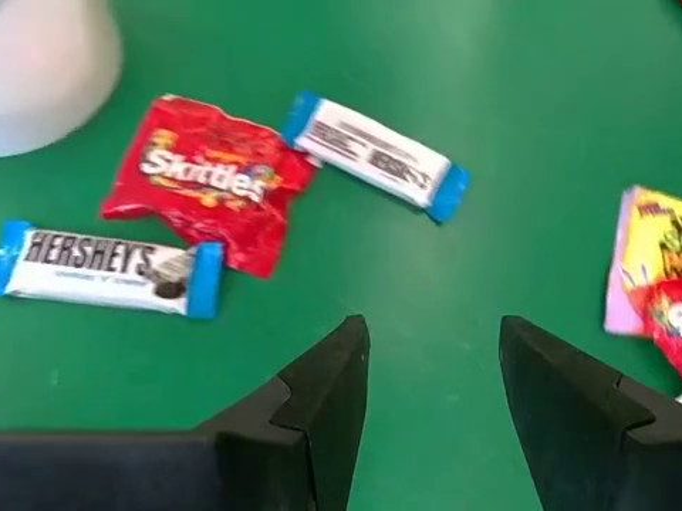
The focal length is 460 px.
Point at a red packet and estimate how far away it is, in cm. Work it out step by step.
Location: (213, 175)
Edge pixels: (129, 150), (287, 215)
Size in pixels = √((287 − 129)² + (215 − 150)²) = 171 px
Real size ≈ 7.9 cm
Depth = focal length × real size ÷ size in pixels = 460 × 7.9 ÷ 171 = 21.3 cm
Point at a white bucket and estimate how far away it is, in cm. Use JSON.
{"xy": [30, 50], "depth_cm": 16.9}
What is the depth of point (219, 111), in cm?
22.9
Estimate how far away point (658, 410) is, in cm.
6.3
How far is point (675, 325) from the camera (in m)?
0.218
